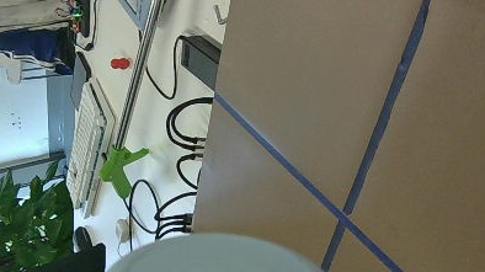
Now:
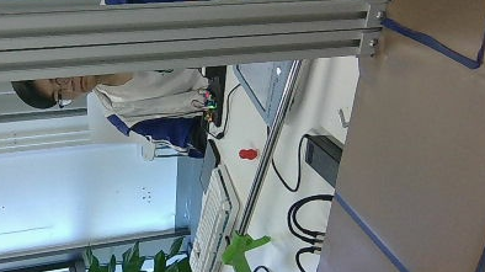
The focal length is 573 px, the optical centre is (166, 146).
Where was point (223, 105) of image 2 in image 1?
[90, 12]
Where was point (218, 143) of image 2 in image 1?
[88, 55]
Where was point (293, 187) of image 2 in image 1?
[170, 94]
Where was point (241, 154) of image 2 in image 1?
[113, 64]
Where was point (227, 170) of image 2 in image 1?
[99, 83]
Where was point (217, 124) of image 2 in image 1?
[85, 35]
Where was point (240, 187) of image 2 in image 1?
[114, 100]
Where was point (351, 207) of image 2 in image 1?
[233, 107]
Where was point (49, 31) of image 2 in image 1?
out of view
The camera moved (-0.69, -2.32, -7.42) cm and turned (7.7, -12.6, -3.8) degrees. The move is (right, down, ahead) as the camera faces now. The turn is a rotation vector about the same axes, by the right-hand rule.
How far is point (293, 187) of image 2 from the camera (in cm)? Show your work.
In image 1: (170, 94)
Lens distortion: small
Without the rotation = (170, 94) rotated by (-7.7, 12.6, 3.8) degrees = (299, 176)
Parallax in y = 176 - 187 = -11 px
Pixels from centre = 176 - 146 = 30 px
Depth = (focal length × move down - pixels from centre × move ahead) / parallax = (573 × (-2.32) - 30 × (-7.42)) / (-11) = (-1329.36 - (-222.6)) / (-11) = -1106.76 / (-11) = 100.6 cm
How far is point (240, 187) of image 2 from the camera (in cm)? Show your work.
In image 1: (114, 100)
Lens distortion: small
Without the rotation = (114, 100) rotated by (-7.7, 12.6, 3.8) degrees = (241, 178)
Parallax in y = 178 - 187 = -9 px, too small to triangulate
Depth by eye ≈ 125.4 cm
